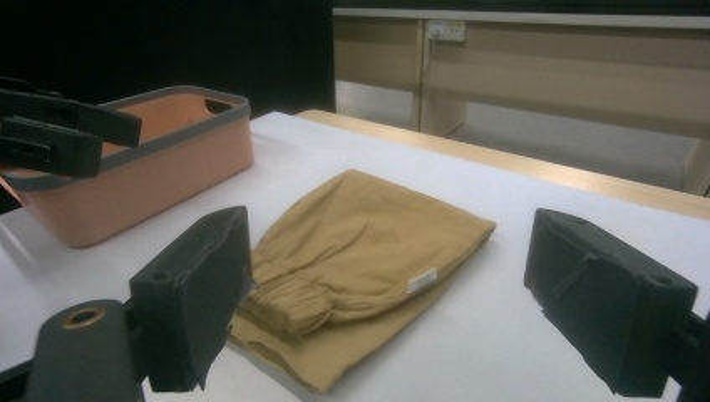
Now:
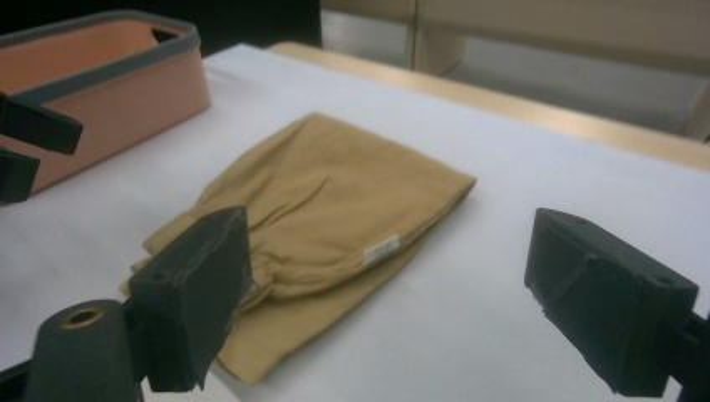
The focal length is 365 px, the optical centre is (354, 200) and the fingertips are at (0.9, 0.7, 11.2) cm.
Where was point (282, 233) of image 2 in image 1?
[334, 269]
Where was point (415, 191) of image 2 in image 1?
[445, 234]
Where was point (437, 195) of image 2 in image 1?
[464, 236]
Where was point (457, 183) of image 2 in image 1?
[480, 227]
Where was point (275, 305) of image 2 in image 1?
[334, 328]
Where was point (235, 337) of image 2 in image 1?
[301, 354]
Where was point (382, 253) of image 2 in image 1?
[423, 283]
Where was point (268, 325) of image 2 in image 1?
[330, 344]
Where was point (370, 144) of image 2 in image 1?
[402, 196]
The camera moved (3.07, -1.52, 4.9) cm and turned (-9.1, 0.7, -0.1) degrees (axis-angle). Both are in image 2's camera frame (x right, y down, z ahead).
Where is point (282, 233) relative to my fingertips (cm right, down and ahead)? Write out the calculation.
Same point in image 1: (334, 269)
Lens distortion: small
With the camera's turn undone = (334, 269) rotated by (9.1, -0.7, 0.1) degrees = (330, 210)
Parallax in x = 330 − 282 = 48 px
Pixels from centre = 330 − 354 = -24 px
Depth = (focal length × move right − pixels from centre × move ahead) / parallax = (365 × 3.07 − (-24) × 4.9) / 48 = (1120.55 − (-117.6)) / 48 = 1238.15 / 48 = 25.8 cm
Right of the camera = (x − centre x) × depth / focal length = (282 − 354) × 25.8 / 365 = -5.1 cm
Down from the camera = (y − centre y) × depth / focal length = (233 − 200) × 25.8 / 365 = 2.3 cm
From the fingertips = (right, down, depth) − fingertips = (-5.1, 2.3, 25.8) − (0.9, 0.7, 11.2) = (-6.0, 1.6, 14.6) cm
Between the fingers? no
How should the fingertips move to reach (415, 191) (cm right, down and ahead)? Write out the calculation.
Same point in image 1: (445, 234)
Lens distortion: small
With the camera's turn undone = (445, 234) rotated by (9.1, -0.7, 0.1) degrees = (440, 176)
Parallax in x = 440 − 415 = 25 px
Pixels from centre = 440 − 354 = 86 px
Depth = (focal length × move right − pixels from centre × move ahead) / parallax = (365 × 3.07 − 86 × 4.9) / 25 = (1120.55 − 421.4) / 25 = 699.15 / 25 = 28.0 cm
Right of the camera = (x − centre x) × depth / focal length = (415 − 354) × 28.0 / 365 = 4.7 cm
Down from the camera = (y − centre y) × depth / focal length = (191 − 200) × 28.0 / 365 = -0.7 cm
From the fingertips = (right, down, depth) − fingertips = (4.7, -0.7, 28.0) − (0.9, 0.7, 11.2) = (3.8, -1.4, 16.8) cm
Between the fingers? no
